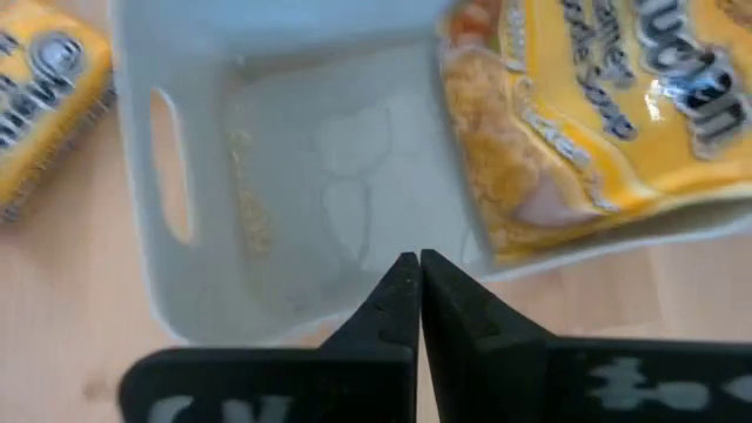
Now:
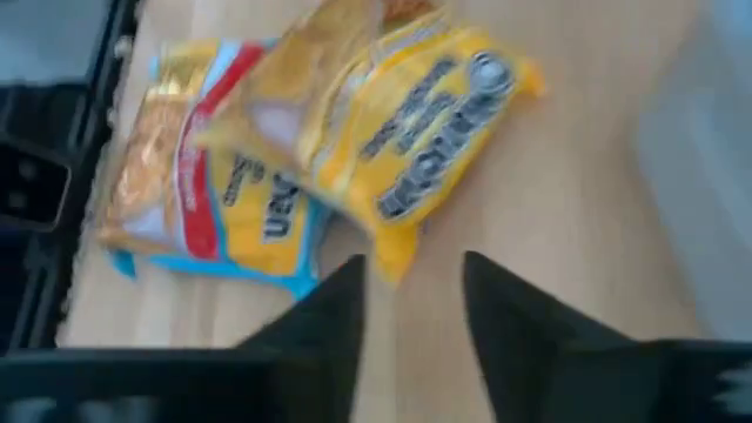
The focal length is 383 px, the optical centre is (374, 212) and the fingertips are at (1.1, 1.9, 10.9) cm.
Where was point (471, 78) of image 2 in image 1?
[34, 60]
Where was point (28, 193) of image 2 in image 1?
out of view
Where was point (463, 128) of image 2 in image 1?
[26, 109]
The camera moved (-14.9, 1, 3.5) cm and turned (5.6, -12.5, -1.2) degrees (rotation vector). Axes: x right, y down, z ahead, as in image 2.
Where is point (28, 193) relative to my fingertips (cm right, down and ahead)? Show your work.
Same point in image 1: out of view, so can't triangulate
Depth ≈ 20.6 cm
Right of the camera ≈ -18.9 cm
Down from the camera ≈ -1.0 cm
Offset = (right, down, depth) − fingertips = (-18.9, -1.0, 20.6) − (1.1, 1.9, 10.9) = (-20.0, -2.9, 9.7) cm
Between the fingers? no
